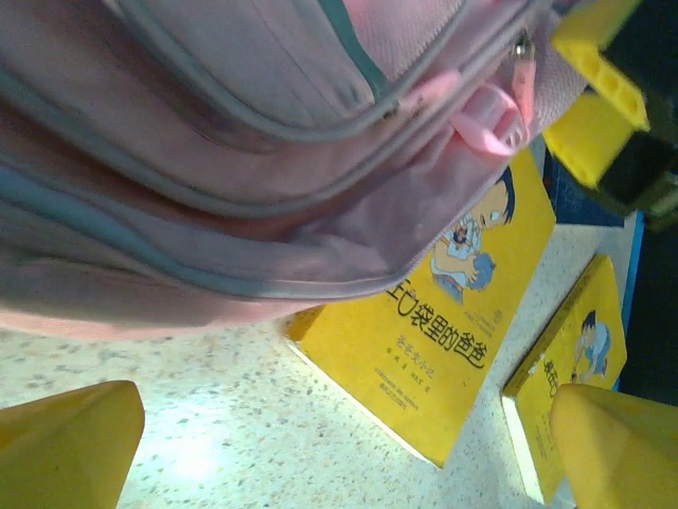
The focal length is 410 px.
> the spot at (166, 274) further than 7 centimetres from cam
Reply YES or NO.
YES
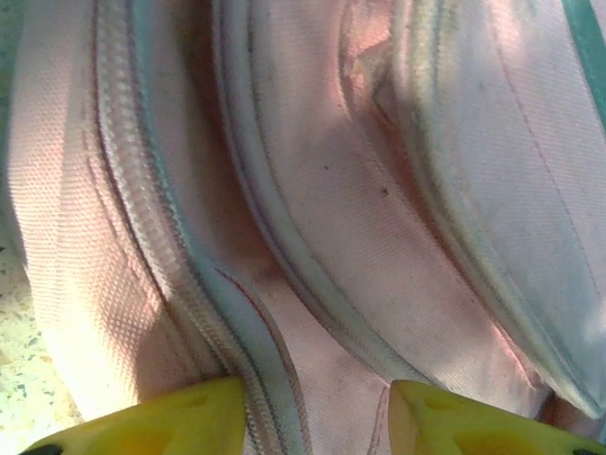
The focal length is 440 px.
> the spot at (197, 110) further than 6 centimetres from cam
Reply YES or NO.
YES
